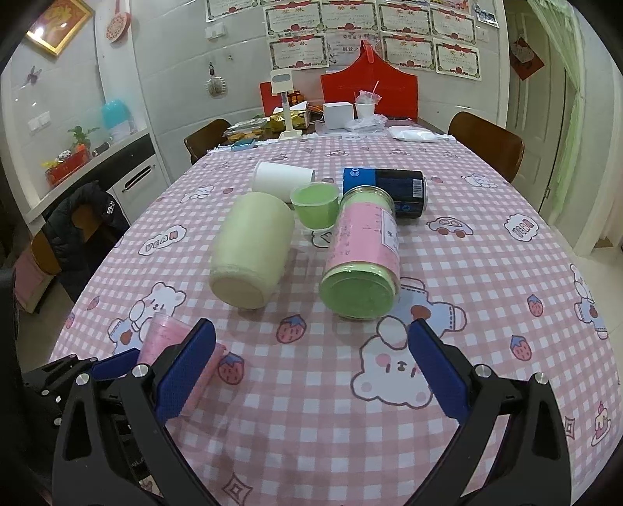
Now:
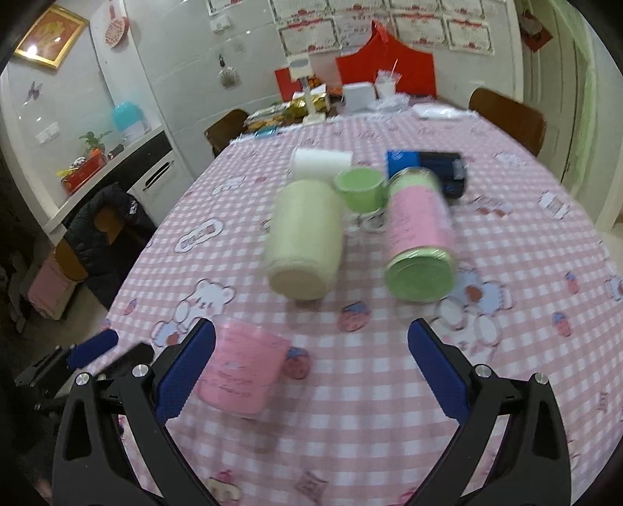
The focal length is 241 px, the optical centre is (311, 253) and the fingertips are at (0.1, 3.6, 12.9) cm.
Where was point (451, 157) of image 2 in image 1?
[411, 176]
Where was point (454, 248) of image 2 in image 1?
[403, 266]
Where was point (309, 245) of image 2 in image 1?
[249, 254]
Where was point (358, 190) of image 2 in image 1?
[310, 205]
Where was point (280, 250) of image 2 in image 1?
[221, 257]
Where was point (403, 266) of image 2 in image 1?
[337, 280]
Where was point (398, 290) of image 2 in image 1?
[332, 305]
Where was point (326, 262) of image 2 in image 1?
[265, 273]
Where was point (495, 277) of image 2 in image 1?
[446, 298]
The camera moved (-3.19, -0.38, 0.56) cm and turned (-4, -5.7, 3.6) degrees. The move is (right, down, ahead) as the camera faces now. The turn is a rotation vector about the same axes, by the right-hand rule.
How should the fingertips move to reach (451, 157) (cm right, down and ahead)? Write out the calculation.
Same point in image 1: (411, 176)
Lens distortion: too large to triangulate
Depth ≈ 25.3 cm
Right of the camera ≈ 17.9 cm
Down from the camera ≈ -12.3 cm
From the fingertips = (right, down, depth) - fingertips = (17.9, -12.3, 25.3) - (0.1, 3.6, 12.9) = (17.8, -15.9, 12.4) cm
Between the fingers? no
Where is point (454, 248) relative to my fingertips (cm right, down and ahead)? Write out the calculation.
Same point in image 1: (403, 266)
Lens distortion: too large to triangulate
Depth ≈ 17.1 cm
Right of the camera ≈ 11.7 cm
Down from the camera ≈ -0.4 cm
From the fingertips = (right, down, depth) - fingertips = (11.7, -0.4, 17.1) - (0.1, 3.6, 12.9) = (11.6, -4.0, 4.2) cm
Between the fingers? no
